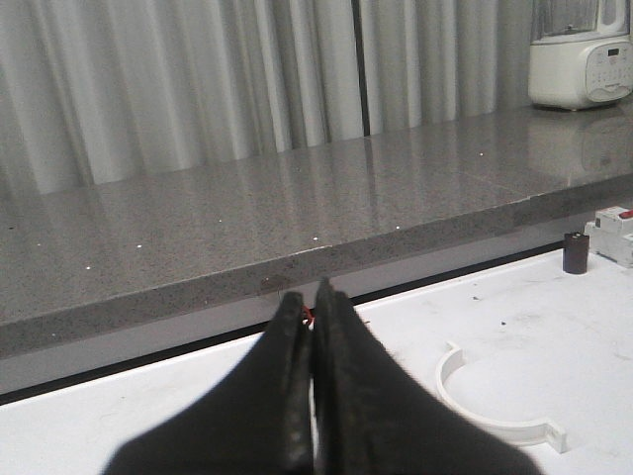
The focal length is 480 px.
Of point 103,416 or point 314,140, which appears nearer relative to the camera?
point 103,416

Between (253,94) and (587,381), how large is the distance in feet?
3.14

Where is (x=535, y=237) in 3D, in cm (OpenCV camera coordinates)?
(32.5, 3.2, 72.7)

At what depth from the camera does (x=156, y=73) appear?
43.15 inches

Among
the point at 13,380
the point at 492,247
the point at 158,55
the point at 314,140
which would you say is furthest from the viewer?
the point at 314,140

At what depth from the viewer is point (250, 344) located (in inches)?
23.75

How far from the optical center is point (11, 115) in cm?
103.9

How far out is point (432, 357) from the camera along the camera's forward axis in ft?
1.75

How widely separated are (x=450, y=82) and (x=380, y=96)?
0.674ft

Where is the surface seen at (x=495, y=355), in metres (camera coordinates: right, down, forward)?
(0.191, 0.151, 0.525)

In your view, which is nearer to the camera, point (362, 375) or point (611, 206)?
point (362, 375)

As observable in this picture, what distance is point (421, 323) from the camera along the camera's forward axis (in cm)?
60.0

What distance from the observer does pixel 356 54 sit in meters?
1.23

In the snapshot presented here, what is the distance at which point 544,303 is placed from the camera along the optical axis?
608 mm

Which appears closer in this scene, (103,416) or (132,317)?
(103,416)

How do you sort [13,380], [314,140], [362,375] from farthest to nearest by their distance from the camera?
[314,140] → [13,380] → [362,375]

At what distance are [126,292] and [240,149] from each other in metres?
0.69

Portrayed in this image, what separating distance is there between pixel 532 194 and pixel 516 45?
0.82m

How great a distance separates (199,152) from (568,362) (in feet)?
3.09

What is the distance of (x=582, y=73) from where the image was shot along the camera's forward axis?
3.781 feet

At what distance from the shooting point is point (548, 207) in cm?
70.4

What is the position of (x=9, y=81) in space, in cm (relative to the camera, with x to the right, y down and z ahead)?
(-63.8, -27.7, 101.2)

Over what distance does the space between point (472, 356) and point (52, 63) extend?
1027 millimetres
